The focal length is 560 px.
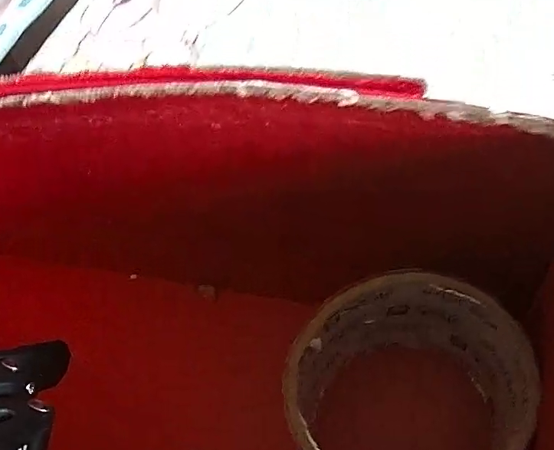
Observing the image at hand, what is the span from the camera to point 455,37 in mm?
338

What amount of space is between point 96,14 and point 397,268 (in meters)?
0.35

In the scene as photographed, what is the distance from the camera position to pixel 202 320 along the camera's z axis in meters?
0.24

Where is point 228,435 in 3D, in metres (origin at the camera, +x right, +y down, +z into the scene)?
(-0.019, 0.081, 0.210)

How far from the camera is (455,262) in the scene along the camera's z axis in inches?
7.11

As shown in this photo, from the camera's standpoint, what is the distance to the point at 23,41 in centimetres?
50.6

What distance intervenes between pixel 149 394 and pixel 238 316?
1.99 inches

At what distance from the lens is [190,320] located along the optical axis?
0.799 ft

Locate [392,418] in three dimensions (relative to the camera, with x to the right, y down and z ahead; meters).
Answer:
(0.043, 0.070, 0.199)

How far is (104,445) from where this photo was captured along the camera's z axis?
21.9 cm

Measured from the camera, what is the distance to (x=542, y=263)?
0.17m

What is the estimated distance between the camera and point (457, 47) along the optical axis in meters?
0.33

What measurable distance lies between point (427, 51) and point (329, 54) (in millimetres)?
59

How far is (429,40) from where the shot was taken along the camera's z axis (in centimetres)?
33.9

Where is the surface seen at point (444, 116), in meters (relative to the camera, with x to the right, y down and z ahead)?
(0.041, -0.028, 0.137)
